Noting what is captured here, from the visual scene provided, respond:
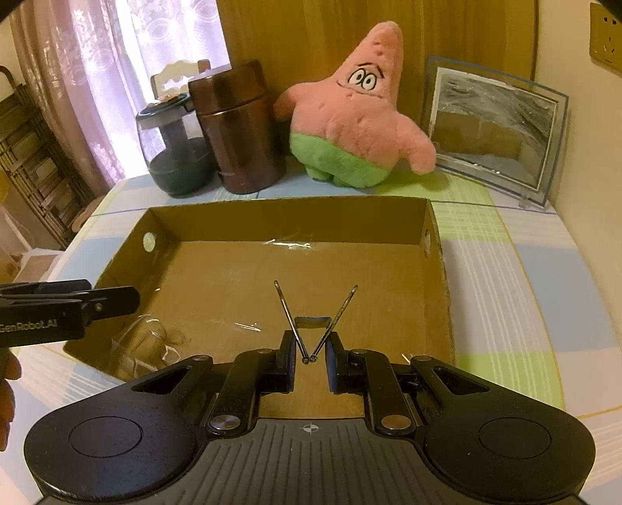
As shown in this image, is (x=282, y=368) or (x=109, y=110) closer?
(x=282, y=368)

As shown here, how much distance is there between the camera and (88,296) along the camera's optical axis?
131mm

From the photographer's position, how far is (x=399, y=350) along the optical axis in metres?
0.237

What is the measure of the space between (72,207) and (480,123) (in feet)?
7.830

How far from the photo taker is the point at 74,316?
0.114 m

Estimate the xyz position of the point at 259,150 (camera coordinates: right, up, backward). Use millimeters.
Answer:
(-75, 171, -394)

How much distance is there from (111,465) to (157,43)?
1570 mm

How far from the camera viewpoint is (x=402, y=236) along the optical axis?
1.008 ft

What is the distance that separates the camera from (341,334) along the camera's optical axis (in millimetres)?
256

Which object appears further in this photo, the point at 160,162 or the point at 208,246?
the point at 160,162

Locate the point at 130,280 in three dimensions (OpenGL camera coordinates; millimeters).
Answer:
(-214, -14, -298)

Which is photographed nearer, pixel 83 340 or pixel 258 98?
pixel 83 340

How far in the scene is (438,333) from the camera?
0.202 meters

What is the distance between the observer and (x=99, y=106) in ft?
3.697

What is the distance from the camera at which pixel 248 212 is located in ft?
1.037

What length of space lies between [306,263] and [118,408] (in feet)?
0.883

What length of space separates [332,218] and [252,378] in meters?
0.249
